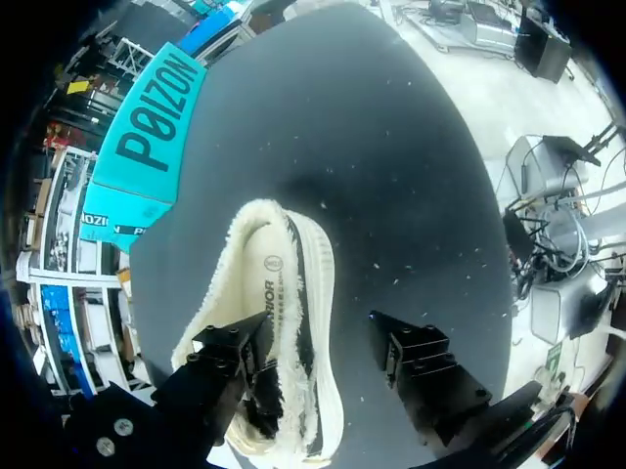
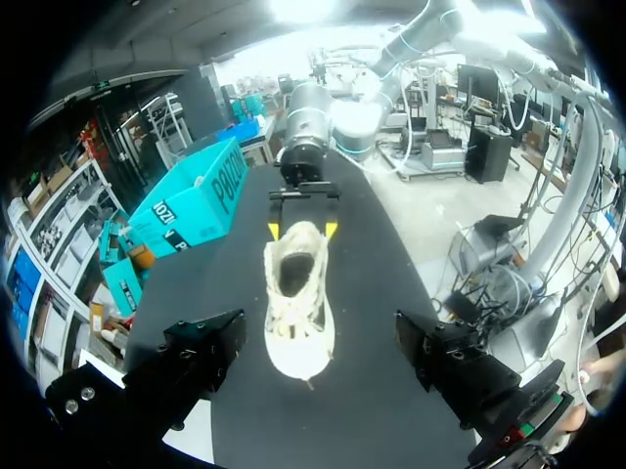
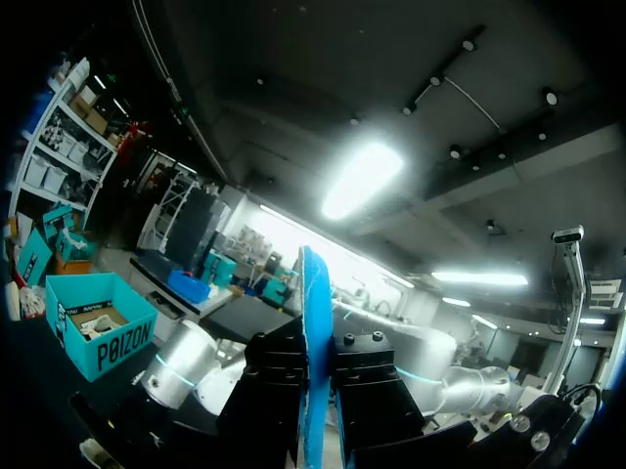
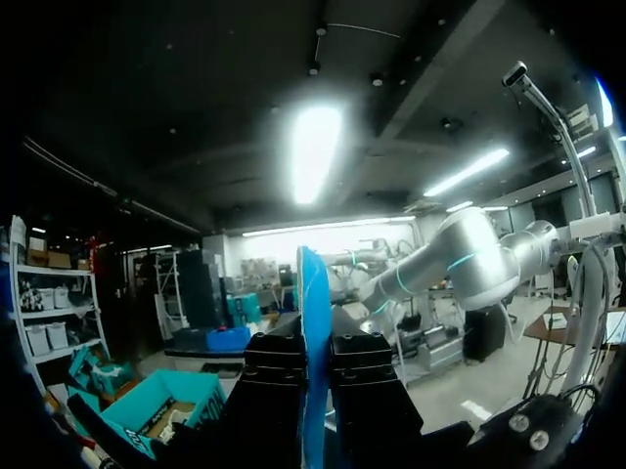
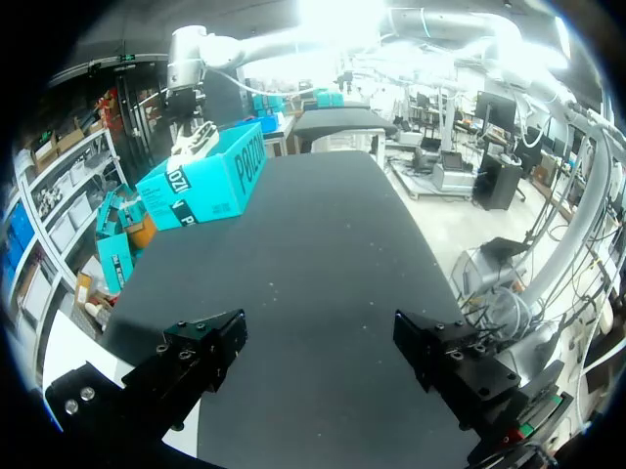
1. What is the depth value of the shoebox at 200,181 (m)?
0.390
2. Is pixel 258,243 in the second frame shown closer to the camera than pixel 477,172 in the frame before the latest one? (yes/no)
yes
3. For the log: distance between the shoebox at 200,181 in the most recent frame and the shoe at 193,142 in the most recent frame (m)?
0.162
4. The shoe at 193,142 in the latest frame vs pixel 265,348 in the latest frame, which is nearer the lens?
pixel 265,348 in the latest frame
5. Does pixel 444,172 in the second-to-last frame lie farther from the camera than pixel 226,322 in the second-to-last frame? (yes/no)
yes
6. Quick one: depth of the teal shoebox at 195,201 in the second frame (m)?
0.405
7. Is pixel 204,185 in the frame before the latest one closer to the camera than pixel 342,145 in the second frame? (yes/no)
no
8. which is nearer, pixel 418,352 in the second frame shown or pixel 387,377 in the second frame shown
pixel 418,352 in the second frame shown
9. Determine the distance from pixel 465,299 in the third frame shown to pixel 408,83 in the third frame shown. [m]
6.448
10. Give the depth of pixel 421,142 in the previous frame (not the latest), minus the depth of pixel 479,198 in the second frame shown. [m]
1.460
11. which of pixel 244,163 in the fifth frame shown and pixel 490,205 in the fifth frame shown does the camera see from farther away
pixel 490,205 in the fifth frame shown
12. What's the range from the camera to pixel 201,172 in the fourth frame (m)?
3.362
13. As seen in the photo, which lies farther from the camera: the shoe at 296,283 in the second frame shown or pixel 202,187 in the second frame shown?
pixel 202,187 in the second frame shown
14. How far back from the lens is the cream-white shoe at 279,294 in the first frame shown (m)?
0.151
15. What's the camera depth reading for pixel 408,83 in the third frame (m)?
1.431
